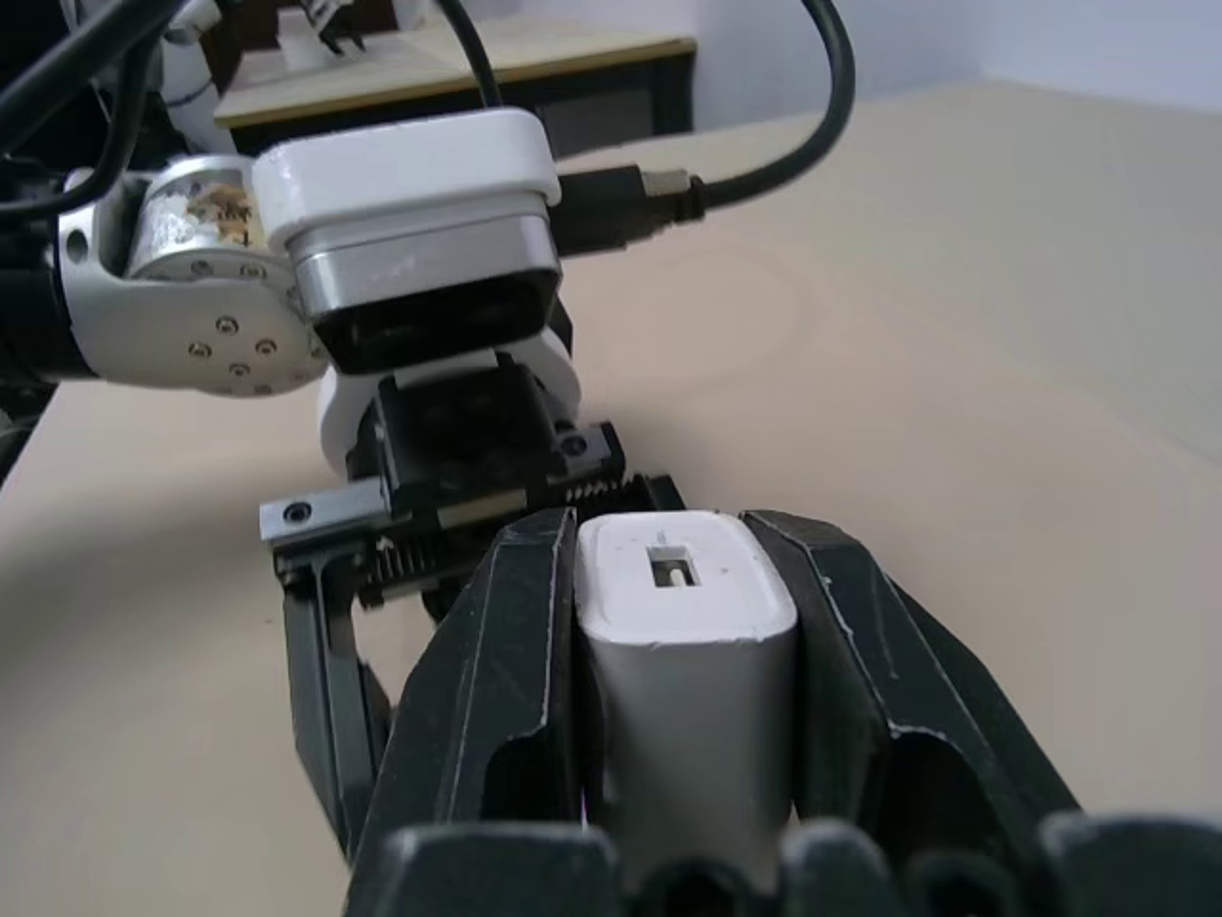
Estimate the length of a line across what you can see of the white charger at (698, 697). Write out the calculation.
Physical size ≈ 1.8 cm
Endpoints: (599, 700), (792, 695)
Apparent size = sqrt((792 - 599)^2 + (700 - 695)^2) = 193 px
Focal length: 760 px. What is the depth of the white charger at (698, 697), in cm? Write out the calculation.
Depth = focal length * physical size / apparent size = 760 * 1.8 / 193 = 7.1 cm
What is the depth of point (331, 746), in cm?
12.3
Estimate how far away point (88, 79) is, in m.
0.114
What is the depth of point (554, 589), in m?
0.073
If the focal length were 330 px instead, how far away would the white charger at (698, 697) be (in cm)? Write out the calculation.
Depth = focal length * physical size / apparent size = 330 * 1.8 / 193 = 3.1 cm
